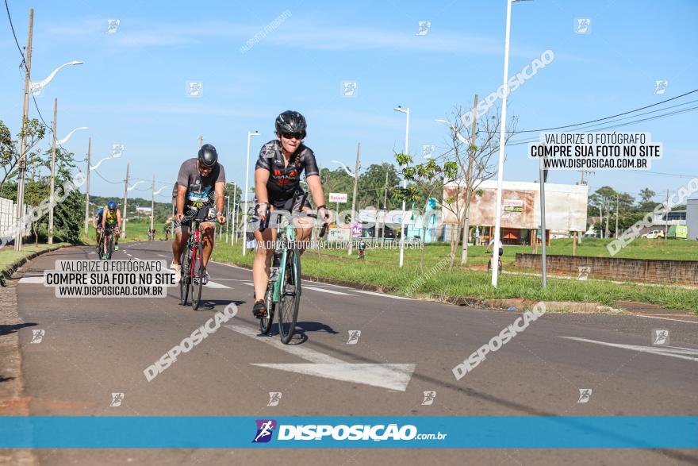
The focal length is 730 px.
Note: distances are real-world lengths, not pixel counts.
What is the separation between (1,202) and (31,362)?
130ft

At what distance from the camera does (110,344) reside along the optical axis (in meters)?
6.61

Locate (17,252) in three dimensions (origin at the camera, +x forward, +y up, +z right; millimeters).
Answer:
(27078, -703, -12225)

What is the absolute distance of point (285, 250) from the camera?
700 cm

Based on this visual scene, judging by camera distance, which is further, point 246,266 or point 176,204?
point 246,266

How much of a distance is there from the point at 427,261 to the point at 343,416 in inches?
1502

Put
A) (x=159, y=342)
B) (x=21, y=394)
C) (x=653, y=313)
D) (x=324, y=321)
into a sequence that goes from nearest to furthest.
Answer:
(x=21, y=394) → (x=159, y=342) → (x=324, y=321) → (x=653, y=313)

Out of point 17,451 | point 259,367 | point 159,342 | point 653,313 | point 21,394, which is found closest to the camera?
point 17,451

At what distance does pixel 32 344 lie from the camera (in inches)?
256

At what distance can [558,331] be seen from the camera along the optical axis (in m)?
9.18

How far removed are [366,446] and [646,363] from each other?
3.72 m

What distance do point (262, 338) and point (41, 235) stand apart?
47007 millimetres

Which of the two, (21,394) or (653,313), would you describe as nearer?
(21,394)

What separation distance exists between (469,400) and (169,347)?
2972mm

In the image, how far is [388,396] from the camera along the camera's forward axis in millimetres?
4660

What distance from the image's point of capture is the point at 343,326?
8.41 metres

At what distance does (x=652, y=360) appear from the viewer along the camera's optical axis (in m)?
6.69

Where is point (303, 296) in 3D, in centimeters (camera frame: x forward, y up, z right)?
(1288, -111, -80)

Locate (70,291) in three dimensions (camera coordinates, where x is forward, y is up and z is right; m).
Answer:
(11.85, -0.95, -4.49)

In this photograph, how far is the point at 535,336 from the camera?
27.2 feet

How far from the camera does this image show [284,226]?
7035 millimetres

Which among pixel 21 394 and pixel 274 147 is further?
pixel 274 147

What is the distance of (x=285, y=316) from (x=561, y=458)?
372 cm
